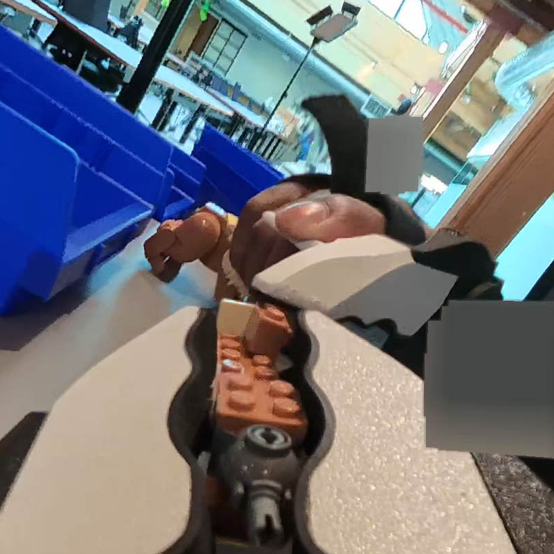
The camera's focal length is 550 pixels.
<question>which is deeper point (x=462, y=490) or point (x=402, y=235)
[a] point (x=402, y=235) [b] point (x=462, y=490)</question>
<answer>a</answer>
<question>Now find how far point (x=462, y=490) is from point (x=107, y=539).
[a] 2.6 cm [b] 4.9 cm [c] 1.4 cm</question>
<answer>b</answer>
<question>How much distance lies between point (x=247, y=337) and point (x=300, y=504), point to point?
[a] 12.3 cm [b] 6.9 cm [c] 3.9 cm</question>
<answer>b</answer>
